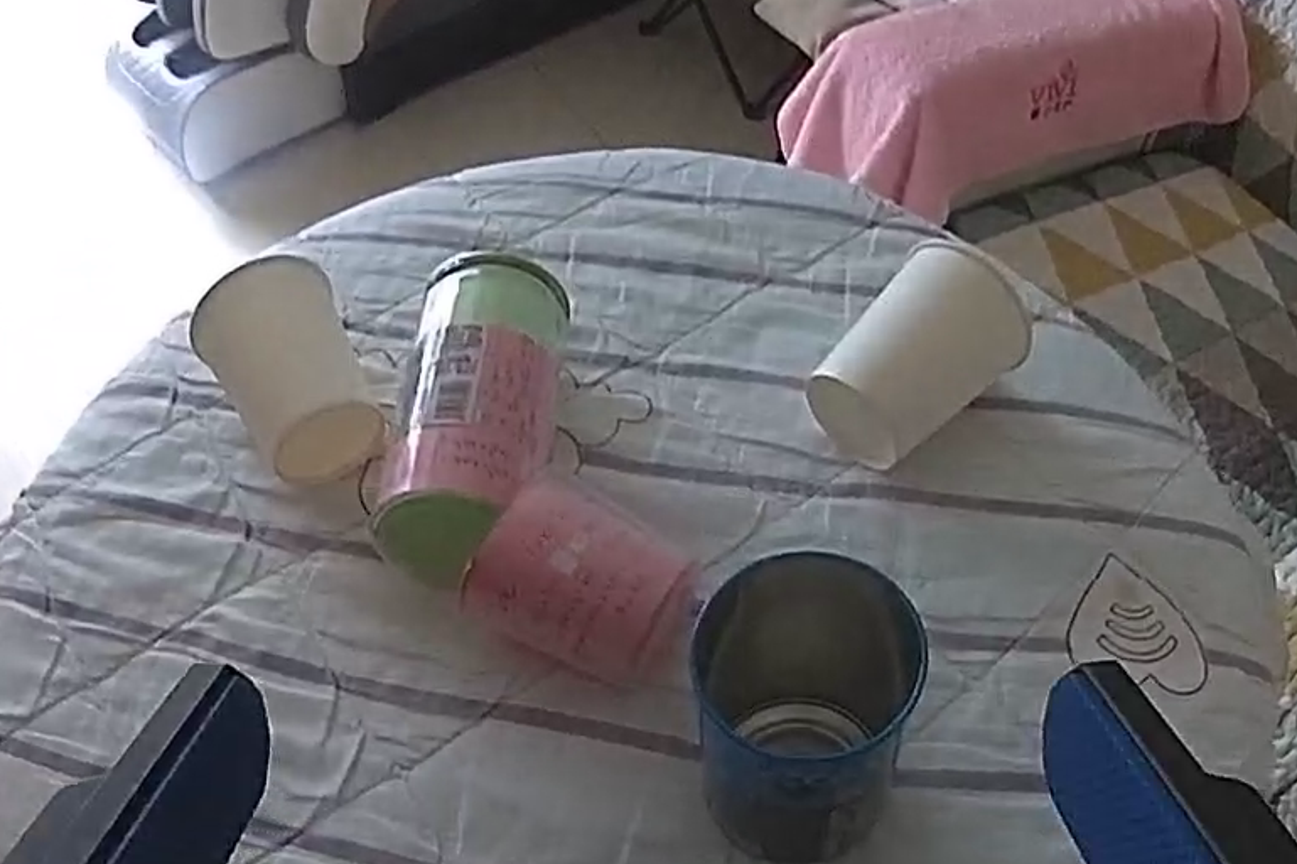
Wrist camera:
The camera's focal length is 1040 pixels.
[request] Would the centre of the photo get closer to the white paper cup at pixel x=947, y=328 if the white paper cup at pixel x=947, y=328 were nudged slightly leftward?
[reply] yes
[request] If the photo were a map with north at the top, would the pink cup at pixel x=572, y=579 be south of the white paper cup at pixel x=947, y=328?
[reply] yes
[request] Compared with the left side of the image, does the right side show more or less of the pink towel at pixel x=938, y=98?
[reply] more
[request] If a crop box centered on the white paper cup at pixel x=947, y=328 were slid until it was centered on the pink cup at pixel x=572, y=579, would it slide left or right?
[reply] left
